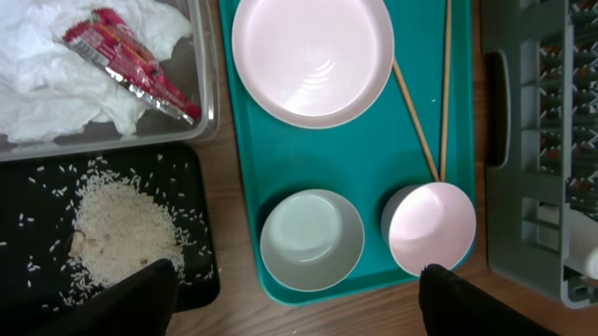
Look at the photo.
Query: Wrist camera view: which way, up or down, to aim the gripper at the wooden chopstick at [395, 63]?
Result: up
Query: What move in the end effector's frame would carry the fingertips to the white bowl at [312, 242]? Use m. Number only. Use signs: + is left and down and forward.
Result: -0.016, 0.182, 0.235
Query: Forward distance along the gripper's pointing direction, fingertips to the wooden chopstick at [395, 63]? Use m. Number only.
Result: 0.320
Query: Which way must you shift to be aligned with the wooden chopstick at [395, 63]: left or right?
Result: right
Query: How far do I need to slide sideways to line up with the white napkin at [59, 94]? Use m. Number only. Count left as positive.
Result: 0.236
